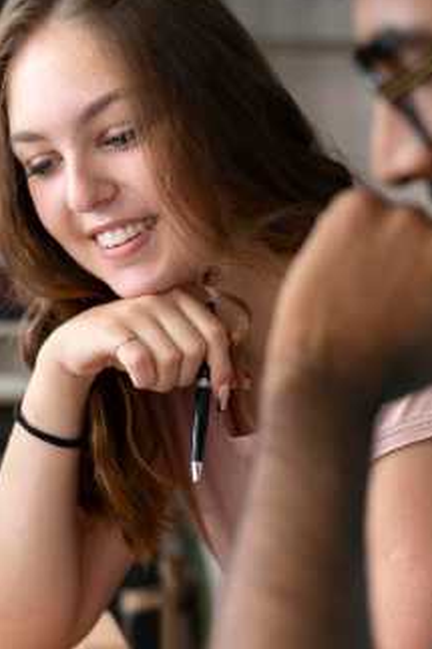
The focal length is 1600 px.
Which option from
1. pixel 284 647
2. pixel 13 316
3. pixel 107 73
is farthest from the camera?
pixel 13 316

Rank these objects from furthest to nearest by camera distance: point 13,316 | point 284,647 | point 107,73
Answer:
point 13,316
point 107,73
point 284,647

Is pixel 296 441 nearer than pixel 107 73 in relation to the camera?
Yes

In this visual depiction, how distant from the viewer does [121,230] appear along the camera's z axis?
170 centimetres

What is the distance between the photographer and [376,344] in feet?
2.79

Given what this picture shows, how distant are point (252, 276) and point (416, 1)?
86 cm

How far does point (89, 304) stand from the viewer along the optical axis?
1.85 meters

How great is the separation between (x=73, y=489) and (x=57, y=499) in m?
0.02

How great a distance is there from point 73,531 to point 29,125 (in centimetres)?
42

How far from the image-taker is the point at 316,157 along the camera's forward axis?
174 cm

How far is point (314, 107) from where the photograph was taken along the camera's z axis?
15.1 feet

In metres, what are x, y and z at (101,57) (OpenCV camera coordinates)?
(-0.12, -0.27, 1.66)

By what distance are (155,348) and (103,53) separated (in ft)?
1.09

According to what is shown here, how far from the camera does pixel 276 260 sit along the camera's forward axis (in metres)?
1.67

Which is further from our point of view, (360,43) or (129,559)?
(129,559)

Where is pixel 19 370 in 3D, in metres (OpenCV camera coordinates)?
(-0.59, 0.14, 4.77)

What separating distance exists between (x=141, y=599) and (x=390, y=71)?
2744 millimetres

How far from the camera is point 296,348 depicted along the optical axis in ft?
2.74

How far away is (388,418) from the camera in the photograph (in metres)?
1.30

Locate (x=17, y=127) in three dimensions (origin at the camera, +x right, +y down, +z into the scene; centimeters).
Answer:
(-21, -21, 169)

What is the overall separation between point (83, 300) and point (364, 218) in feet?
3.13

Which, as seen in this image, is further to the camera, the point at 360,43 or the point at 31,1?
the point at 31,1

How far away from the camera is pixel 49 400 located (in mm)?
1612
